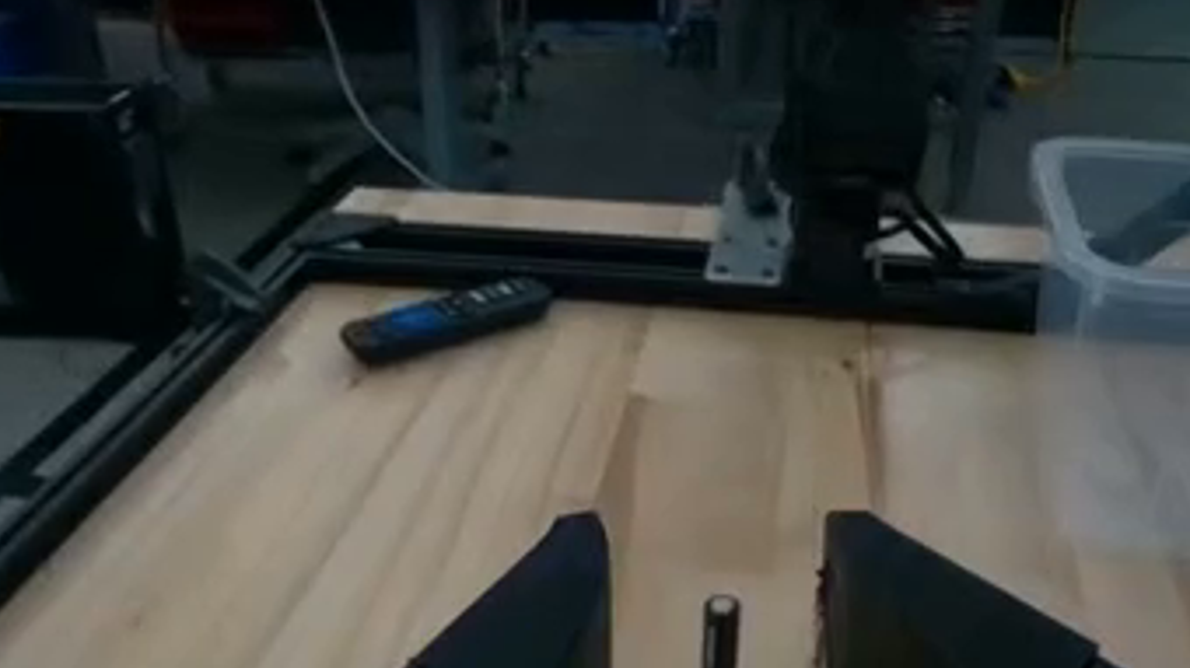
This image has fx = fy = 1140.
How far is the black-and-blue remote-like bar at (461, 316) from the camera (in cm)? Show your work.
Actual span ≈ 14.4 cm
Edge pixels: (343, 349), (552, 291)
Span in the image = √((552 − 343)² + (349 − 291)²) = 217 px
Distance = focal length × actual span / span in the image = 1140 × 14.4 / 217 = 75.6 cm
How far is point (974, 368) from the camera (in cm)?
69.3
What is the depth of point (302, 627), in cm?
49.8
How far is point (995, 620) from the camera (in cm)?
8.1
